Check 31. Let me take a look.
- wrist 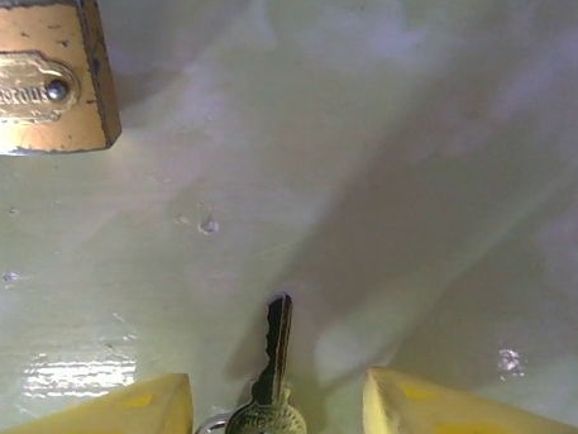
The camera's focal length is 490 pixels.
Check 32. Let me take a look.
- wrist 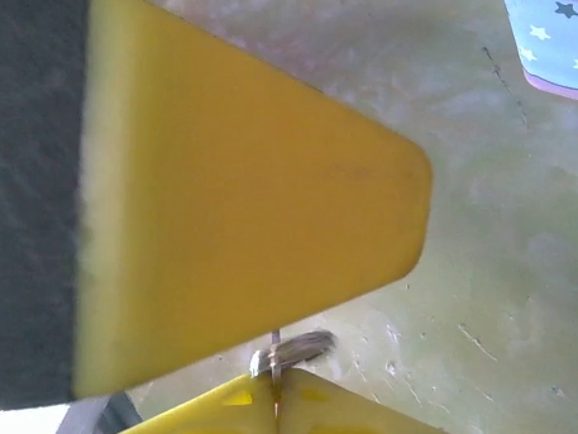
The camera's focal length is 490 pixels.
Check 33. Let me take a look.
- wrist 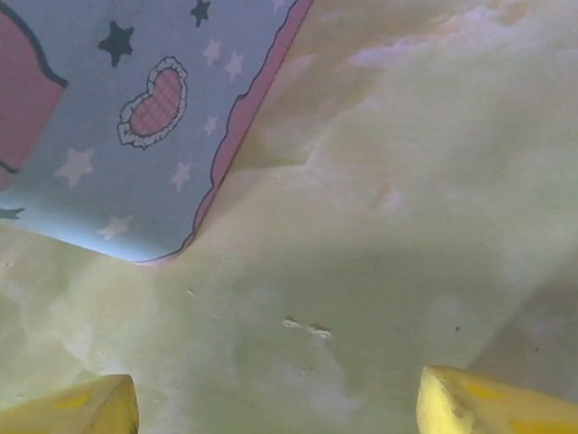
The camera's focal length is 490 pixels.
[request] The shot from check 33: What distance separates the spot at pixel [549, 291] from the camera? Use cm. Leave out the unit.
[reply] 9.9
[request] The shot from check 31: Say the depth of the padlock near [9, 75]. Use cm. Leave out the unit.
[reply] 7.5
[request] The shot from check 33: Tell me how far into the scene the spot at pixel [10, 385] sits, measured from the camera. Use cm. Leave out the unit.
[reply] 12.1
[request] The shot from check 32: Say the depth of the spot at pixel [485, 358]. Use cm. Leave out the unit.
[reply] 17.1
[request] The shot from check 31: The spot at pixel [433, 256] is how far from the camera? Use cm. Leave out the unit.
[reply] 9.3
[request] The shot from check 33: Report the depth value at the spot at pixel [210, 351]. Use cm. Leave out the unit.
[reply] 11.2
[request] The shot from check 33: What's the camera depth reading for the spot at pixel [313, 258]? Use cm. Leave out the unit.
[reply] 11.1
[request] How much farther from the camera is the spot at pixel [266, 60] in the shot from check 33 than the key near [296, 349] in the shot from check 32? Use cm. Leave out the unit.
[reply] 2.2
